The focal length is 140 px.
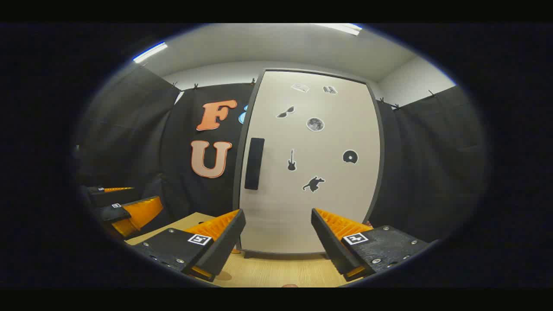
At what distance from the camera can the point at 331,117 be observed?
326 mm

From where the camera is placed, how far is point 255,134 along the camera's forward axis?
0.333m

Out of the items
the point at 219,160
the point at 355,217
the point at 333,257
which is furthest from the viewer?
the point at 219,160

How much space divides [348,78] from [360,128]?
226mm

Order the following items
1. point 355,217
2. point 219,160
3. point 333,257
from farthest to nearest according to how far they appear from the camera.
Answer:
point 219,160 → point 355,217 → point 333,257

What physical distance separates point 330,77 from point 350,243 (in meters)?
0.485

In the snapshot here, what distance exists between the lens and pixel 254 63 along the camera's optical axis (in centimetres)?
108.9

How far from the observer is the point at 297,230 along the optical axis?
1.023 ft

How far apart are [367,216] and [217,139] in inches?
35.91

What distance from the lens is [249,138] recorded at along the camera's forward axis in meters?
0.332

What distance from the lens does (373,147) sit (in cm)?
30.3

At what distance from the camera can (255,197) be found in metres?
0.318

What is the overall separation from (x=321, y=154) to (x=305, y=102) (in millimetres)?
167

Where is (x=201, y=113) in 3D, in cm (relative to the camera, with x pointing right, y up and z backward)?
(-53.5, 36.6, -82.4)

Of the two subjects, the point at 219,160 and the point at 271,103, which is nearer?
the point at 271,103

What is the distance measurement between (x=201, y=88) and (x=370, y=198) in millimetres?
1235

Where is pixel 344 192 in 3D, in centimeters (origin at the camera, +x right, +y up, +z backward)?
(16.8, -9.4, -30.4)

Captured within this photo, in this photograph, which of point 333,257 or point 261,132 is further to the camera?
point 261,132

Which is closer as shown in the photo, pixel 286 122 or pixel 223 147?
pixel 286 122

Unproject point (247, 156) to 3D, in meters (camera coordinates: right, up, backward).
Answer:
(-0.071, 0.007, -0.324)

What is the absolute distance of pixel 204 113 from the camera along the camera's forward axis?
824 mm

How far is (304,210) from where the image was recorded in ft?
1.019

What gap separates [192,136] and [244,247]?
0.844 metres
